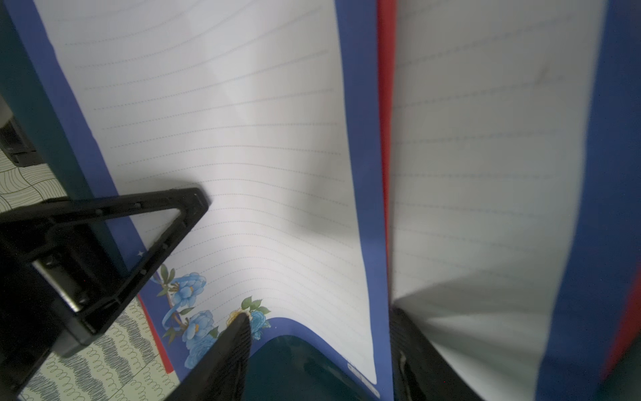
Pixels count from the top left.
- how far forward must the claw go to be level with the blue-bordered stationery paper near (225, 96)
- Approximately 0.04 meters
- Should the TCP slide left or right to align with the blue-bordered stationery paper near (225, 96)?
- Left
